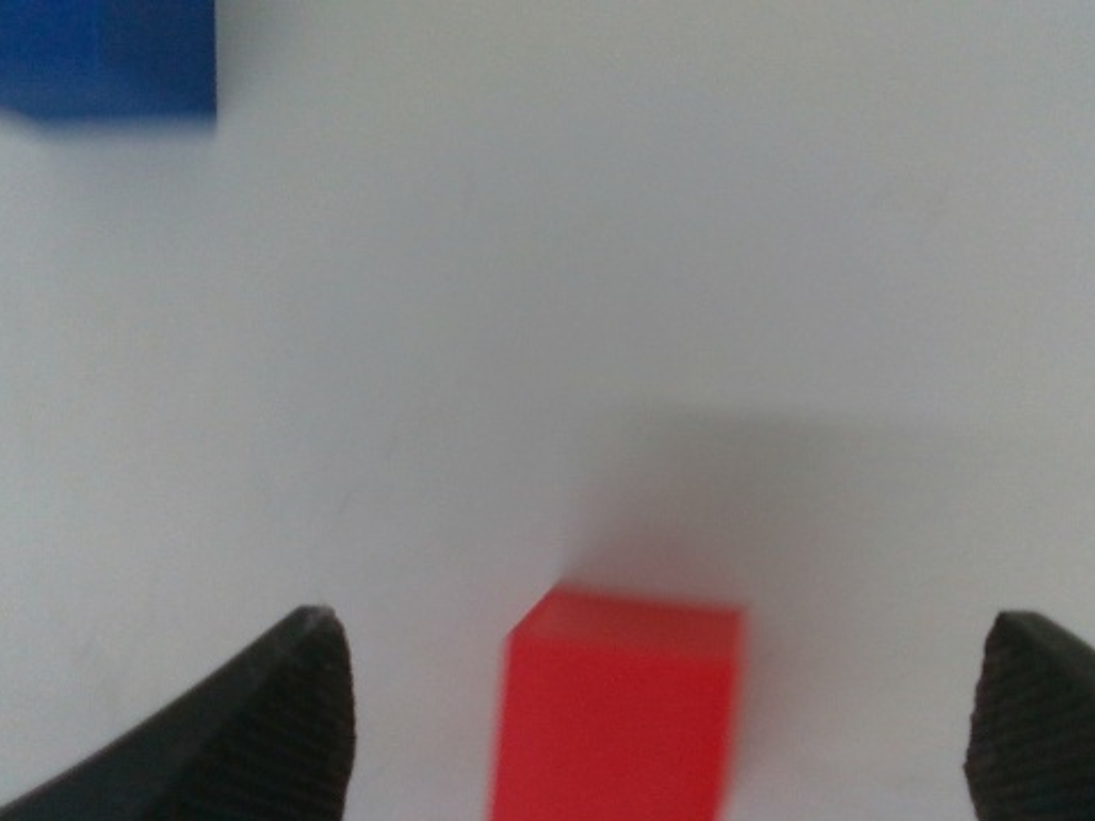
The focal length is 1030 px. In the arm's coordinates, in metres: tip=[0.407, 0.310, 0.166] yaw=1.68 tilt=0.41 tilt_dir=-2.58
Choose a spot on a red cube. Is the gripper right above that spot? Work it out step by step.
Red cube: at (621, 662)
Where the gripper would land: (738, 548)
Error right in the image ≈ -0.019 m
Error up in the image ≈ -0.016 m
Image right, in the arm's axes = (cos(yaw), sin(yaw)) = (cos(1.68), sin(1.68)) = (-0.109, 0.994)
Image up, in the arm's axes = (-sin(yaw), cos(yaw)) = (-0.994, -0.109)
Move = error right × image right + error up × image up = -0.019 × (-0.109, 0.994) + (-0.016) × (-0.994, -0.109) = (0.018, -0.017) m
Goal = tip + move = (0.407, 0.310) + (0.018, -0.017) = (0.425, 0.293) m
Distance to move = √(0.018² + (-0.017)²) = 0.025 m
Lined up (within 0.02 m)? 0.025 ≥ 0.02, so no
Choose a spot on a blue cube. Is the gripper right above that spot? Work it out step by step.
Blue cube: at (65, 60)
Where the gripper would land: (738, 548)
Error right in the image ≈ -0.137 m
Error up in the image ≈ 0.106 m
Image right, in the arm's axes = (cos(yaw), sin(yaw)) = (cos(1.68), sin(1.68)) = (-0.109, 0.994)
Image up, in the arm's axes = (-sin(yaw), cos(yaw)) = (-0.994, -0.109)
Move = error right × image right + error up × image up = -0.137 × (-0.109, 0.994) + 0.106 × (-0.994, -0.109) = (-0.090, -0.148) m
Goal = tip + move = (0.407, 0.310) + (-0.090, -0.148) = (0.317, 0.162) m
Distance to move = √((-0.090)² + (-0.148)²) = 0.173 m
Lined up (within 0.02 m)? 0.173 ≥ 0.02, so no
